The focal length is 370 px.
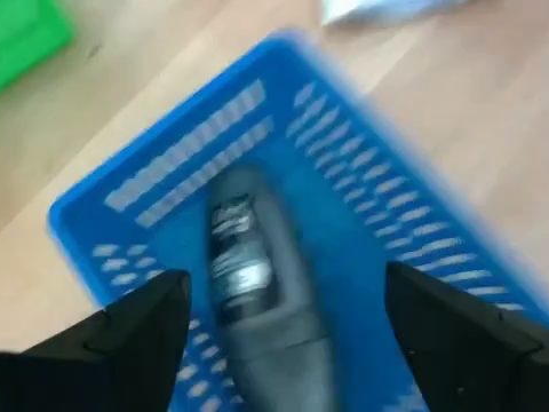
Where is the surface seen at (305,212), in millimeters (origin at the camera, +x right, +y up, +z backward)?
(15, -3, -180)

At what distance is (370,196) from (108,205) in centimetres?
11.0

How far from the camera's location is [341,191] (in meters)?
0.177

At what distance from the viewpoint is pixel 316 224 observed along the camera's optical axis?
0.587 feet

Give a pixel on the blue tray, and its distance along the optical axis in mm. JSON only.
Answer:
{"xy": [384, 218], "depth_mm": 160}

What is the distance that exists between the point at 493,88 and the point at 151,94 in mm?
183

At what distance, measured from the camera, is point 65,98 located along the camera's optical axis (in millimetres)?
201

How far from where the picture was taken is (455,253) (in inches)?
5.30

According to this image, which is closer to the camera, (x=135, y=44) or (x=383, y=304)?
(x=383, y=304)

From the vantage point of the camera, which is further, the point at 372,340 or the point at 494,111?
the point at 494,111

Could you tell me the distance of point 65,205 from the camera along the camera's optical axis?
13.3 cm

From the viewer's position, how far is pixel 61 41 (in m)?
0.200

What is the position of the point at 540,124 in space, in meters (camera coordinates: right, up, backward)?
(0.135, 0.042, -0.197)

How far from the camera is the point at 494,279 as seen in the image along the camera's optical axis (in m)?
0.125

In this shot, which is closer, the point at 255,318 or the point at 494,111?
the point at 255,318

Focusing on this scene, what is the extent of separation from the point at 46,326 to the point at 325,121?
166 millimetres

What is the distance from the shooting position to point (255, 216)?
151 millimetres

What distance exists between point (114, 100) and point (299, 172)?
0.110m
